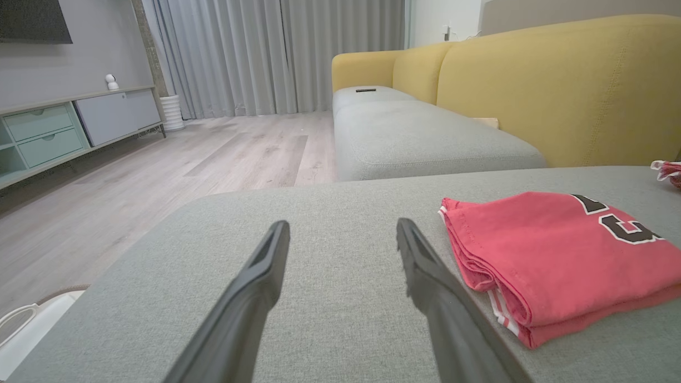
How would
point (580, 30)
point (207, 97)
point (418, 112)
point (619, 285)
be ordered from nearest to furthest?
point (619, 285)
point (580, 30)
point (418, 112)
point (207, 97)

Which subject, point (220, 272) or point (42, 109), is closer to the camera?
point (220, 272)

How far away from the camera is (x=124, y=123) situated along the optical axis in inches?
85.99

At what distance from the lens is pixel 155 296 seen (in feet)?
0.908

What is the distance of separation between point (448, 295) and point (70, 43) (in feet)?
10.196

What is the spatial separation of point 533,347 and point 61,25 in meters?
3.116

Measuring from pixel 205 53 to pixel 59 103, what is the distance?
2.213 metres

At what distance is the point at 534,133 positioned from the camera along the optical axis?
2.785 feet

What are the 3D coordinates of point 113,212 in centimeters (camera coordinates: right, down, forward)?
(-110.3, 9.9, 128.5)

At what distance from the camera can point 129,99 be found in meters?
2.257

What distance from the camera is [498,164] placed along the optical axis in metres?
0.726

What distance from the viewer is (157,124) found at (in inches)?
104.53

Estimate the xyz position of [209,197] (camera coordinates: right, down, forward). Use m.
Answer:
(-0.254, 0.012, 0.525)

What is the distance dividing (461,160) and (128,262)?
733 millimetres

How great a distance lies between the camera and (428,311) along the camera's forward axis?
76mm

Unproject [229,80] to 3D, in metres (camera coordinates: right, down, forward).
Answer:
(-1.457, -1.466, 3.616)

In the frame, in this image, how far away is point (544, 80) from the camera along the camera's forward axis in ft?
2.635

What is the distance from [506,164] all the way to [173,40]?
4096mm

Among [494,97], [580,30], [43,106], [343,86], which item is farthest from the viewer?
[343,86]

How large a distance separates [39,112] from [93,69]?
109.2cm

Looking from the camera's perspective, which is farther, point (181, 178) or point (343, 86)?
point (343, 86)

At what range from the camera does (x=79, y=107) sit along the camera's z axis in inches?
69.31

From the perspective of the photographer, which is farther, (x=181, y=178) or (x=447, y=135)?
(x=181, y=178)
